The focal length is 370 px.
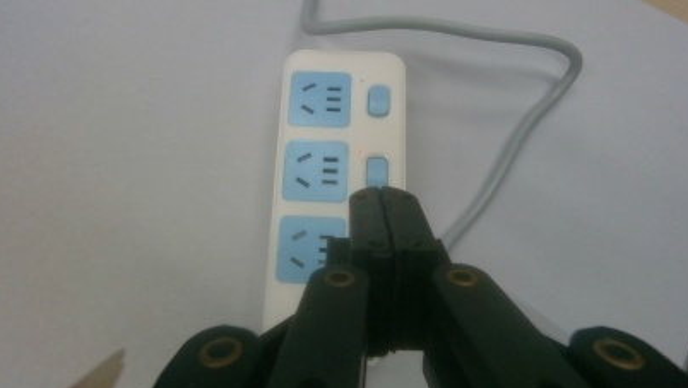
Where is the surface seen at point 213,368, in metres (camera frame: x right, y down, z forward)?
(-0.019, 0.025, 0.054)

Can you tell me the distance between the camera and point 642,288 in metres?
0.217

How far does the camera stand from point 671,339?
21.1 cm

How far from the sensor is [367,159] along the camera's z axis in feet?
0.662

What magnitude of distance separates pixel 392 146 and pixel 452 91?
71mm

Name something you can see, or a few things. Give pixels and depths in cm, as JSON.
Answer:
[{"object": "strip", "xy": [327, 122], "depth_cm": 20.6}]

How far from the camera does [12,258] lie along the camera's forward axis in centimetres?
21.8

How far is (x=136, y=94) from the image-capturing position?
24.0 cm

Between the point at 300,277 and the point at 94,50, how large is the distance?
0.208 meters

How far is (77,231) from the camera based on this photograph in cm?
22.2

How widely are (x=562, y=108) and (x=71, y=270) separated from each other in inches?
12.55

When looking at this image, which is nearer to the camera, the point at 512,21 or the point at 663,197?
the point at 663,197

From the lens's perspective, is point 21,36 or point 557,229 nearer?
point 557,229

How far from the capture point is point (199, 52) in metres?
0.247

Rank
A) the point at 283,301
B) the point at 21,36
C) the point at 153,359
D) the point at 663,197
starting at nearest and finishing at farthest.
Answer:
the point at 283,301 → the point at 153,359 → the point at 663,197 → the point at 21,36

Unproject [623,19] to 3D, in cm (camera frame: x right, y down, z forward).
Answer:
(19.5, -12.2, 25.4)

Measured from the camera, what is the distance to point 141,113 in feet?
0.779

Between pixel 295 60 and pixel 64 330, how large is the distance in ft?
0.662
